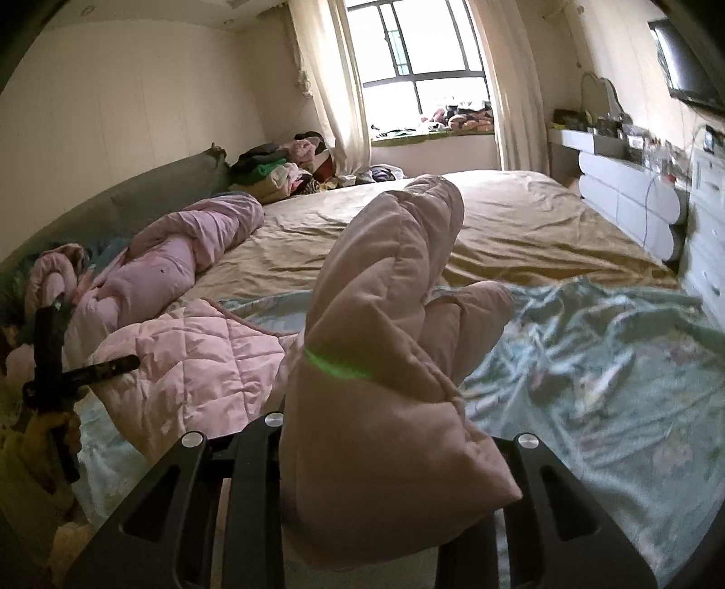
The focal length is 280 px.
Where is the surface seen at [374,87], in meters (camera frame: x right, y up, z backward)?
(0.166, 2.482, -2.585)

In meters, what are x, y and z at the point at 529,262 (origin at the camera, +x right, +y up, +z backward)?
(0.378, 0.080, -0.536)

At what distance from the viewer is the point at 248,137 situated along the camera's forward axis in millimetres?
2388

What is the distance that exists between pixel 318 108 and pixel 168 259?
85.08 inches

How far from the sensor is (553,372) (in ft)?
0.962

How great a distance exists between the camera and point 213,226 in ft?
3.353

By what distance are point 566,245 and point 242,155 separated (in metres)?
2.227

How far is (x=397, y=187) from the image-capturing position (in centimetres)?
139.5

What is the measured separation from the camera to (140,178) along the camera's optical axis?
4.201 ft

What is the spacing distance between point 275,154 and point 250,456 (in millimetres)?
2276

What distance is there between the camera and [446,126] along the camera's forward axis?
7.488 feet

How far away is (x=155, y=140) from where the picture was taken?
1.413 meters

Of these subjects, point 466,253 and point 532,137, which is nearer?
point 466,253

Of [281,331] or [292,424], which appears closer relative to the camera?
[292,424]

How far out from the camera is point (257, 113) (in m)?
2.475

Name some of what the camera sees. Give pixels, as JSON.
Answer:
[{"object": "quilted panel", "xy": [204, 358]}]

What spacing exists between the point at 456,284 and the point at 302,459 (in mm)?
531

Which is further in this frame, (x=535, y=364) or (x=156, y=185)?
(x=156, y=185)
